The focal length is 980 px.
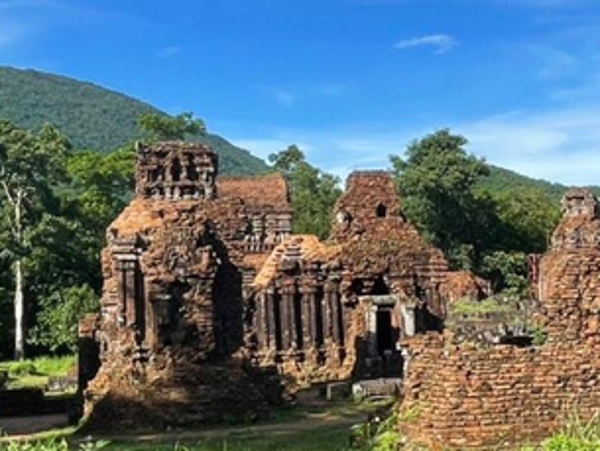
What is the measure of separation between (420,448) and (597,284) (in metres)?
2.49

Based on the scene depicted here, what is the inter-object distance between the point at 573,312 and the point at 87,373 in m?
15.2

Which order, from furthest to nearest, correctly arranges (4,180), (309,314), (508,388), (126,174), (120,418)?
(126,174) > (4,180) > (309,314) > (120,418) > (508,388)

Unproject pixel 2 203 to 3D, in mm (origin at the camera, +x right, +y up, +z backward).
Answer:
(-14212, 903, -50418)

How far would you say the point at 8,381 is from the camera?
34.6 meters

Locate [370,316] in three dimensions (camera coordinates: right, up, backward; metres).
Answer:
(2.00, -2.55, -27.44)

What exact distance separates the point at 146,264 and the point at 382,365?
9.14 m

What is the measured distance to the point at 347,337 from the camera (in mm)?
27972

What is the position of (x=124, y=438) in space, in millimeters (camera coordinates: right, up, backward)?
(-2880, -3545, -16538)

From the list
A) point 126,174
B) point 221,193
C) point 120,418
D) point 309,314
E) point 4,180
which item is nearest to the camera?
point 120,418

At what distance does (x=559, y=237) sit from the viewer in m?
28.0

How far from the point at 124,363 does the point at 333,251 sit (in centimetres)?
1119

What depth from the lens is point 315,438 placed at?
14.4 m

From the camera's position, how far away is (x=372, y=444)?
34.5 feet

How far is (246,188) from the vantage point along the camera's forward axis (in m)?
42.5

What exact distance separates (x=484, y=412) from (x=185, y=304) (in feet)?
33.8

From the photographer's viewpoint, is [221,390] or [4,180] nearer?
[221,390]

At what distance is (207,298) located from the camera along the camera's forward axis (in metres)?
18.9

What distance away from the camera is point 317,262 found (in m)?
28.7

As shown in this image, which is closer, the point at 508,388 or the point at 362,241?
the point at 508,388

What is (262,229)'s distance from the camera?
132 feet

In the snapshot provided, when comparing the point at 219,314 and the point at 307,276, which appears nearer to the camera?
the point at 219,314

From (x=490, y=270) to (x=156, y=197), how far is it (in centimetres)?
2050
